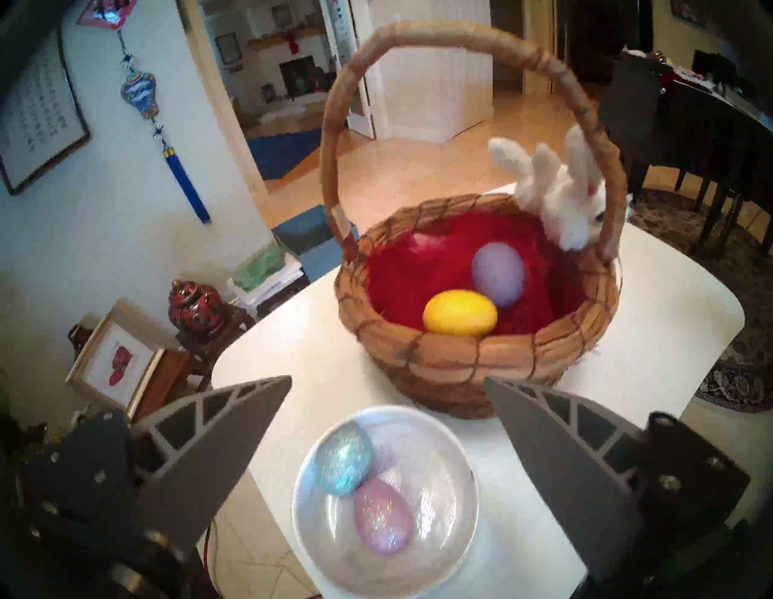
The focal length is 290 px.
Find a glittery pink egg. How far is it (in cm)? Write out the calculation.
Location: (382, 515)
Edge pixels: (356, 490), (406, 545)
Apparent size = sqrt((406 - 356)^2 + (545 - 490)^2) = 74 px
Actual size ≈ 5.1 cm
Depth = focal length * actual size / apparent size = 290 * 5.1 / 74 = 20.0 cm
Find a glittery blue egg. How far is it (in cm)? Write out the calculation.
Location: (343, 458)
Edge pixels: (318, 484), (368, 435)
Apparent size = sqrt((368 - 318)^2 + (484 - 435)^2) = 70 px
Actual size ≈ 5.2 cm
Depth = focal length * actual size / apparent size = 290 * 5.2 / 70 = 21.5 cm
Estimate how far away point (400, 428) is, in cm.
24.9
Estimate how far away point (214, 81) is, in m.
1.893
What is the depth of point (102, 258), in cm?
90.8
